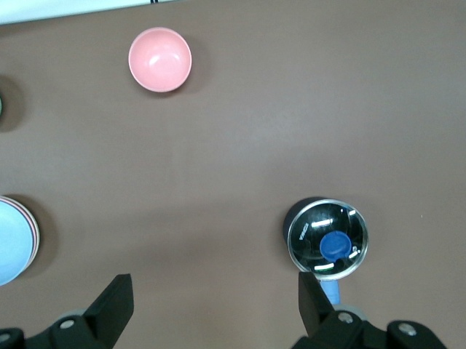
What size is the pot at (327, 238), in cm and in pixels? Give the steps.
True span ≈ 17.3 cm
Opposite edges: (284, 238), (368, 238)
Span in the image = 368 - 284 = 84 px
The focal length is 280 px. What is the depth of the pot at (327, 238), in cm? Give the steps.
Distance from the camera = focal length · true span / span in the image = 280 · 17.3 / 84 = 57.7 cm
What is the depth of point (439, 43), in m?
0.651
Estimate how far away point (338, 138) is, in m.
0.665
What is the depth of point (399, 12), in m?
0.647
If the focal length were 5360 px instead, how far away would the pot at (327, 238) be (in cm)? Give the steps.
Distance from the camera = focal length · true span / span in the image = 5360 · 17.3 / 84 = 1103.9 cm
